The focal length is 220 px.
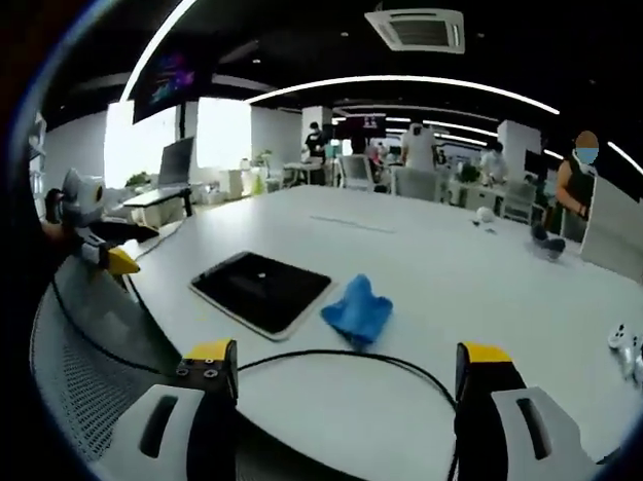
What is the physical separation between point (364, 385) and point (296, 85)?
555.5 cm

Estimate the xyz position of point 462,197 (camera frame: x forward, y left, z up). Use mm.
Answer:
(2511, -1933, 613)

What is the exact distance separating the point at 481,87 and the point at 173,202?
4964mm

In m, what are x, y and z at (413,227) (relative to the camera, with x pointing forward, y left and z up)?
(0.648, -0.290, 0.043)

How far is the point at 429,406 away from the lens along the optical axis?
149mm

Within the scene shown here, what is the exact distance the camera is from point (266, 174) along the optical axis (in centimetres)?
388.6

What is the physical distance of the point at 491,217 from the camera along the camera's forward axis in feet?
2.486

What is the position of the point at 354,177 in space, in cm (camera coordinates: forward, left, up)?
(242.0, -37.3, 73.4)

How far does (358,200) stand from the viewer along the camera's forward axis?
98.1cm

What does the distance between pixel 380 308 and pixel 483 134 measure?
6738mm

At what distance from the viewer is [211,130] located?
4.229m

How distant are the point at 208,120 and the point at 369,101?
4.171 m

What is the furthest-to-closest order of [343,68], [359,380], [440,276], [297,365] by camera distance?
[343,68] → [440,276] → [297,365] → [359,380]

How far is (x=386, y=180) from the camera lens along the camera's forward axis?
2.614 m

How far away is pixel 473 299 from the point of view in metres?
0.303

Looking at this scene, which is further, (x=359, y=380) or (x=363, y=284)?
(x=363, y=284)

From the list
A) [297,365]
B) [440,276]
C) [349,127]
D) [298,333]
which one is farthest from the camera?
[349,127]

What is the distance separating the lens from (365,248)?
19.81 inches

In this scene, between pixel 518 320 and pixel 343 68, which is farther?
pixel 343 68

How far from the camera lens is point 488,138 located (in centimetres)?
429.1

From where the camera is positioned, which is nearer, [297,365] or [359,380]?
[359,380]

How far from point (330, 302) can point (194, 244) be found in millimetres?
426

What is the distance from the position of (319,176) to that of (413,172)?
2.892 m
